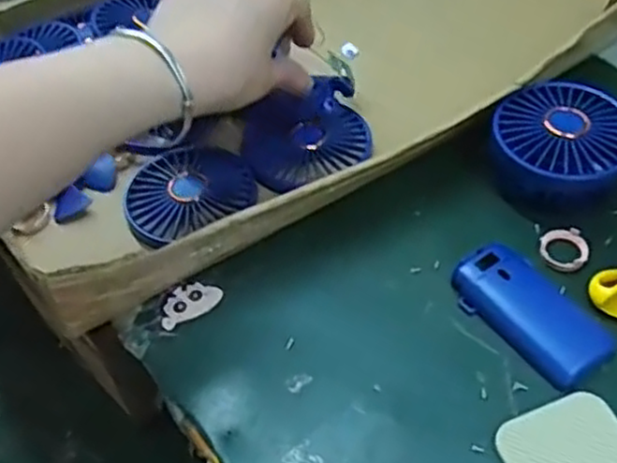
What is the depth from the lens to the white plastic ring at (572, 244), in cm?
44.1
